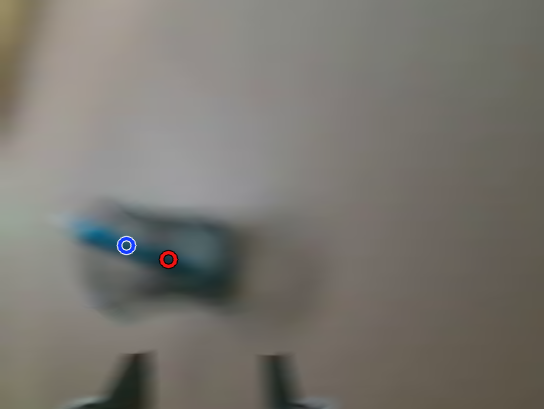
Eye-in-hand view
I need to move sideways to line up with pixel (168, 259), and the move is 47 millimetres left.
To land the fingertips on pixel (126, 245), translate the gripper 81 millimetres left, 10 millimetres up and 209 millimetres forward.
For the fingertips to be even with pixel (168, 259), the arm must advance 222 millimetres.
